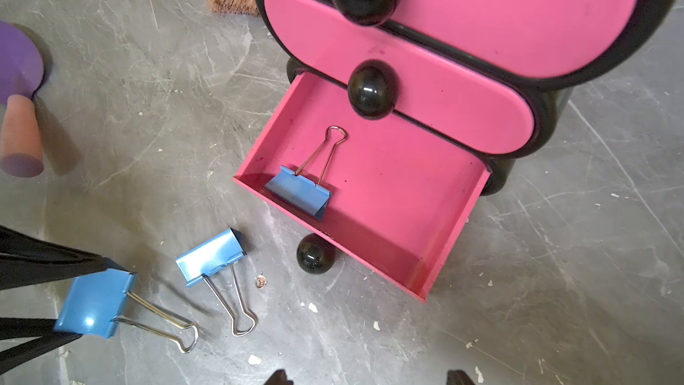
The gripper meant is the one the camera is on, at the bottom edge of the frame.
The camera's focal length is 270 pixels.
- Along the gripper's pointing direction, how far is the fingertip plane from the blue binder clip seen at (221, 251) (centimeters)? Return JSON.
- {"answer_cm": 13}
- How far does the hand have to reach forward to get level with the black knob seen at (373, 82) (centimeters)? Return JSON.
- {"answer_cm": 11}
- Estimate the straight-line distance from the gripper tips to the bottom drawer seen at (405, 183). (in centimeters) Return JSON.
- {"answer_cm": 17}
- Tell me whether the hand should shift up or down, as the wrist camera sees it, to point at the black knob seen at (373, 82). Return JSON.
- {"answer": "up"}
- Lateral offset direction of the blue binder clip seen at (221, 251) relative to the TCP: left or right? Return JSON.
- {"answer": "left"}
